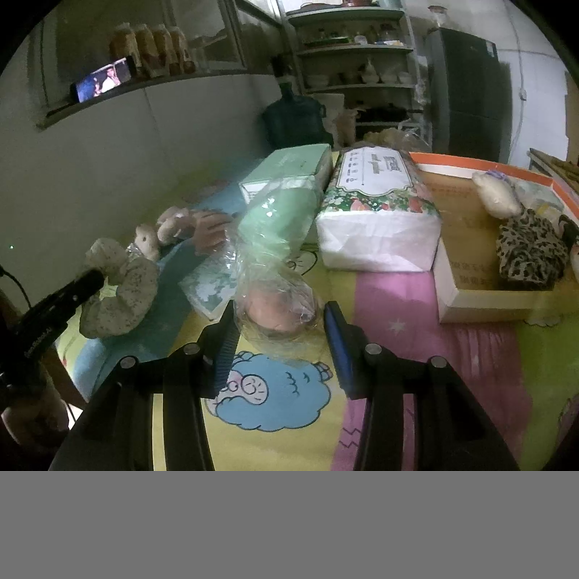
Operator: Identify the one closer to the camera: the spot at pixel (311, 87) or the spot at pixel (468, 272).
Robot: spot at pixel (468, 272)
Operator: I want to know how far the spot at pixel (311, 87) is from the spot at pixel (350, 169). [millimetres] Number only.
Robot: 1824
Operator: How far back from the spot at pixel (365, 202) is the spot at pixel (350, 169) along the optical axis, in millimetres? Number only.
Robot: 41
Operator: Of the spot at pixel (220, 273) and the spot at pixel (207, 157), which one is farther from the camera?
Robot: spot at pixel (207, 157)
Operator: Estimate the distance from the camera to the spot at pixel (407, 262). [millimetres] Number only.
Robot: 139
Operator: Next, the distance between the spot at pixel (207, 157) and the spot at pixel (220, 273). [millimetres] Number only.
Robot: 521
